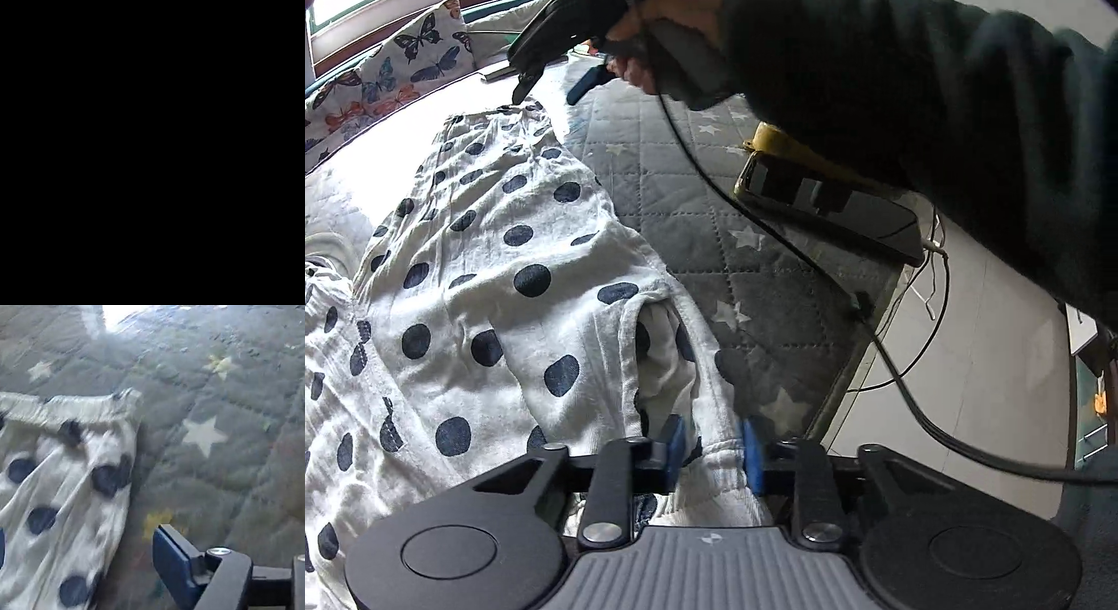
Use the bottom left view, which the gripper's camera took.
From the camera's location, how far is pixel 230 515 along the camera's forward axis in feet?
0.62

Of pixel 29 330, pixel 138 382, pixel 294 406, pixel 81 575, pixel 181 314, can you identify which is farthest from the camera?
pixel 29 330

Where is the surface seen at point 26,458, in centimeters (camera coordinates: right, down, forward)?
(-7.7, 0.1, 24.0)

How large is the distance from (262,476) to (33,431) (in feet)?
0.48

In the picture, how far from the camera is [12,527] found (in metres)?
0.21

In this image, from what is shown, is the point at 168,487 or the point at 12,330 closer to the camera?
the point at 168,487

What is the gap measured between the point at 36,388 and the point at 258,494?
0.17 m

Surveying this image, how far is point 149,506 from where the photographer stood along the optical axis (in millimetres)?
201

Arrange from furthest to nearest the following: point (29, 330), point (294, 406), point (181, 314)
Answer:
point (29, 330) → point (181, 314) → point (294, 406)

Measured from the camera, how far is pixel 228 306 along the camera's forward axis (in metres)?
0.28

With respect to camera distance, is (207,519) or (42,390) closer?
(207,519)

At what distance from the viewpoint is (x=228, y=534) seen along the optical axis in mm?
183

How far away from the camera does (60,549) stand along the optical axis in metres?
0.20

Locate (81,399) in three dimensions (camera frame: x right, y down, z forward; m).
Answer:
(-0.046, -0.037, 0.259)

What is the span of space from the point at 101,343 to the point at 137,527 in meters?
0.15

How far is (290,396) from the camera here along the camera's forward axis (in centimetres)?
22.0

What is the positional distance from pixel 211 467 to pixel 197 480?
0.01 meters

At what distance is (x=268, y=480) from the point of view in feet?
0.64

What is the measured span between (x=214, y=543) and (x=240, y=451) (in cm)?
5.2

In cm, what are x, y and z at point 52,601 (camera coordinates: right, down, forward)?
(-4.6, 6.9, 18.1)

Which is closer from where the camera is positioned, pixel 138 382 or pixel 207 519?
pixel 207 519

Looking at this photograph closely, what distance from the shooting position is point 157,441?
22.4cm

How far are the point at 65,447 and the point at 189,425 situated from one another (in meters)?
0.07
